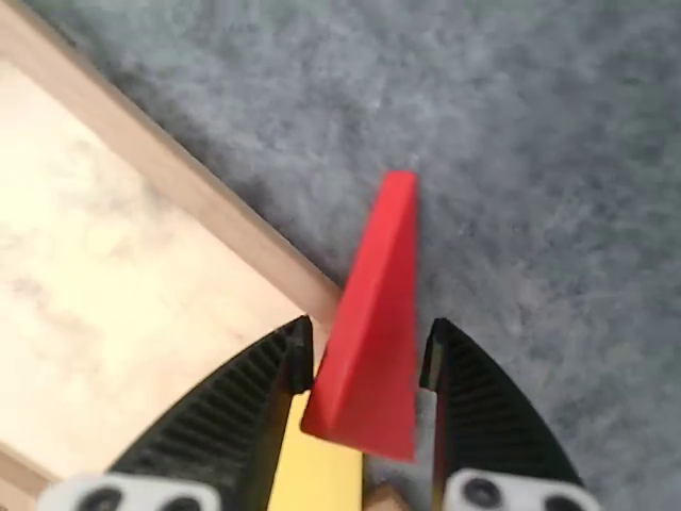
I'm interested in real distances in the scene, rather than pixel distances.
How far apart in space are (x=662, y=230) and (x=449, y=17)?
8.4 centimetres

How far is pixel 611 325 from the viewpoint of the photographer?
14.5cm

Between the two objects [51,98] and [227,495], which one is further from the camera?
[51,98]

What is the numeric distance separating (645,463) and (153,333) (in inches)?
6.47

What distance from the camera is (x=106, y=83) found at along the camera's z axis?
0.118 meters

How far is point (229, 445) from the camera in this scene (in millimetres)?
84

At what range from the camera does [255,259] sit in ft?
0.417

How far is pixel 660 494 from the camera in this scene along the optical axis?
16.6cm

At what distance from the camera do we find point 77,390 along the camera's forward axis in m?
0.144

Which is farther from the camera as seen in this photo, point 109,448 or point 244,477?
point 109,448

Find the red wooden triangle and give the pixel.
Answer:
(375, 299)

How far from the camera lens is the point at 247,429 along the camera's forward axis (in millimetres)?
88

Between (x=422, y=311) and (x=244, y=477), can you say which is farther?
(x=422, y=311)

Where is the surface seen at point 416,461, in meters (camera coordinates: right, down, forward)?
(0.022, 0.068, 0.160)

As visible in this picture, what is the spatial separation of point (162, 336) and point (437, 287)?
0.081 metres

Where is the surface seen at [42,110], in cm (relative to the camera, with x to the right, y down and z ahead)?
(-7.6, -3.6, 11.8)

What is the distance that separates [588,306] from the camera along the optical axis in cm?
14.3

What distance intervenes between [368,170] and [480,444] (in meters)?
0.072

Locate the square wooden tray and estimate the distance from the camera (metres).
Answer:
[203,203], 0.120 metres
